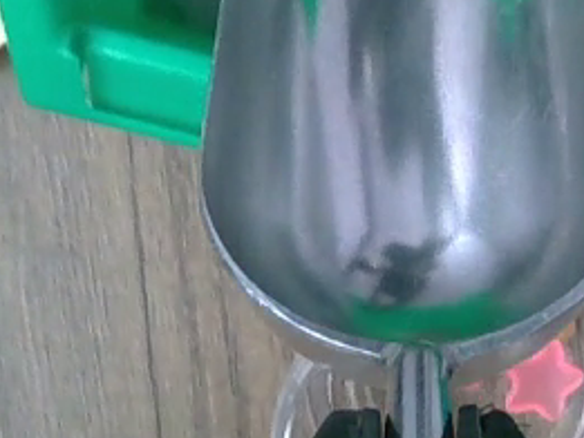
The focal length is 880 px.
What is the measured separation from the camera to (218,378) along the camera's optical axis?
0.24m

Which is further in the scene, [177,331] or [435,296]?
[177,331]

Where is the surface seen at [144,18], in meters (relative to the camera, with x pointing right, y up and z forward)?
(-0.033, 0.046, 0.201)

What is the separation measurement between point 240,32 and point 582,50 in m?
0.05

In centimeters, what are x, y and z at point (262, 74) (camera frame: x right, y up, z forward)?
(-0.4, 2.0, 12.0)

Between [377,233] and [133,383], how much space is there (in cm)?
14.6

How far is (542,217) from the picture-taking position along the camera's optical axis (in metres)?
0.11

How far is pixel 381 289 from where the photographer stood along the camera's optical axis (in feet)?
0.35

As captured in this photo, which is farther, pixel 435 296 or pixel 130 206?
pixel 130 206

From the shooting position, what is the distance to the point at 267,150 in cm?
11.5

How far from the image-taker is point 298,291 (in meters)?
0.11

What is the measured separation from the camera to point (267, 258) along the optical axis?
11.0 cm

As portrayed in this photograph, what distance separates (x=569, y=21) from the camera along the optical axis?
11.8 cm

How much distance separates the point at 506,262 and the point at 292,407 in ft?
0.44

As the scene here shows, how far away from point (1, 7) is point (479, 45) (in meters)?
0.10

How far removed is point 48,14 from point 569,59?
0.10 m

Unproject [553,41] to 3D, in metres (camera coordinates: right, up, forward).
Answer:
(0.036, 0.025, 0.117)

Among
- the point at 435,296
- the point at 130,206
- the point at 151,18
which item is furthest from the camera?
the point at 130,206

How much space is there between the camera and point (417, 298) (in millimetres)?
105

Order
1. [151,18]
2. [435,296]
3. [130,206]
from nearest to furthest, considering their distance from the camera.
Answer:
[435,296] < [151,18] < [130,206]

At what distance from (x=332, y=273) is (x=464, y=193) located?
0.02m

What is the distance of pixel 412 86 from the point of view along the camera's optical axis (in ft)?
0.38

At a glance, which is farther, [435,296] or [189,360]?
[189,360]
